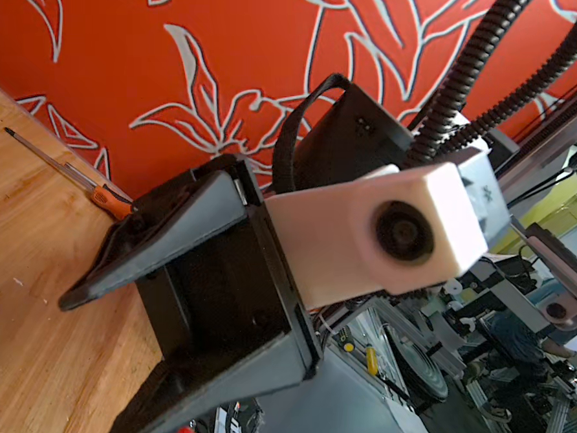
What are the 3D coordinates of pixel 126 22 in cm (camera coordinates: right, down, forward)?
(-26.3, -29.6, 67.0)

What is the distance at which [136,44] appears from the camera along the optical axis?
2.245ft

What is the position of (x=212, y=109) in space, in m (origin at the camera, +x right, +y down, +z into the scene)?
(-0.132, -0.171, 0.736)

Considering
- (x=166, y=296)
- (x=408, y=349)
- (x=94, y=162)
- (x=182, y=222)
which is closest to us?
(x=182, y=222)

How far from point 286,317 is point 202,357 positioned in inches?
1.67

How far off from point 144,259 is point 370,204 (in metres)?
0.09

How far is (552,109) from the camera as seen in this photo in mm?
775

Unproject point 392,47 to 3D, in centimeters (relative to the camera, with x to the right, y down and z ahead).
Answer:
(14.4, -23.8, 72.4)

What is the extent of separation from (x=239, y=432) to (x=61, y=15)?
2.131 feet

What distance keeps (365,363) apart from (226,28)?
694 millimetres

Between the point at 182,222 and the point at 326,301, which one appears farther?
the point at 326,301

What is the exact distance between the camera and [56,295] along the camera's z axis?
0.43m

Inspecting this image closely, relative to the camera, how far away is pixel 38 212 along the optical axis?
0.49 m

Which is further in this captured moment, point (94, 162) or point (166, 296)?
point (94, 162)

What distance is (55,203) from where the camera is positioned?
531 mm

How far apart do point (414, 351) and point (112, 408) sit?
46.30 inches

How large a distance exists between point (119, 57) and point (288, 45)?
0.908 ft

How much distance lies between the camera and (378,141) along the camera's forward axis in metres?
0.27

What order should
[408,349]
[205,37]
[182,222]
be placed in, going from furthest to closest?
1. [408,349]
2. [205,37]
3. [182,222]

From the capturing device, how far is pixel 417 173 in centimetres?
17.1

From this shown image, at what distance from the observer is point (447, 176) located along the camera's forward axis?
0.17m

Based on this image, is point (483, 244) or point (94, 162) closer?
point (483, 244)

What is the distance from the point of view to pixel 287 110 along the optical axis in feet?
2.45
